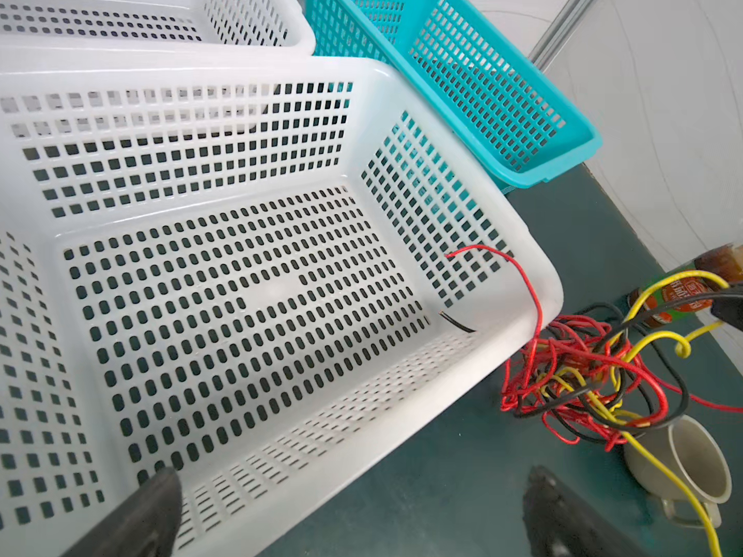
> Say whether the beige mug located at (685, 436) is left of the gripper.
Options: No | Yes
No
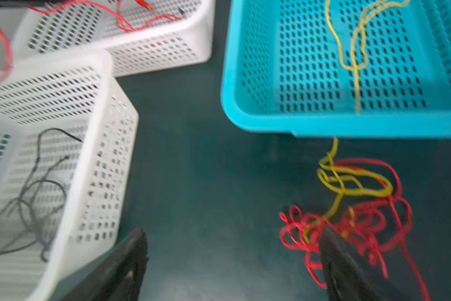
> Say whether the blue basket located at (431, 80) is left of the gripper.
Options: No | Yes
No
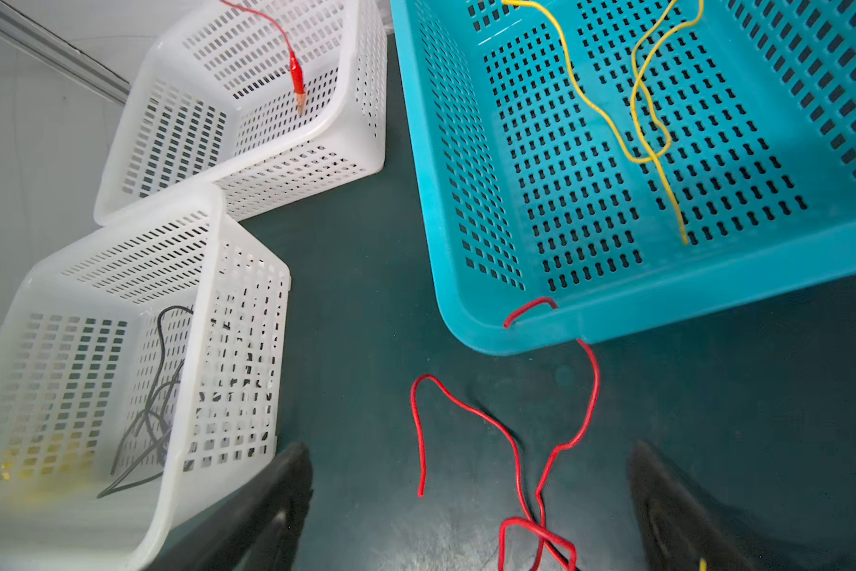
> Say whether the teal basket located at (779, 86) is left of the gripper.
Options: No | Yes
No
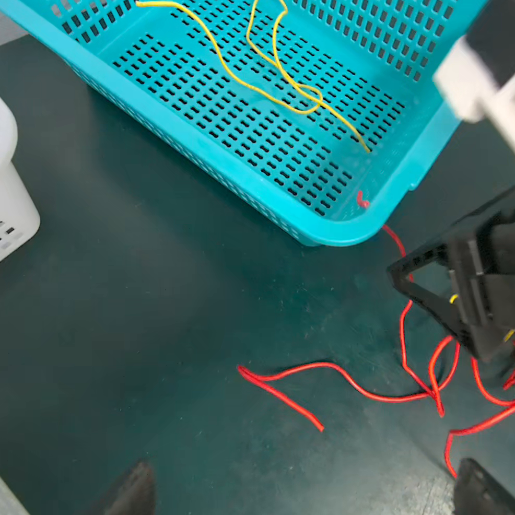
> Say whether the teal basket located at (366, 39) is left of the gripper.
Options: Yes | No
No
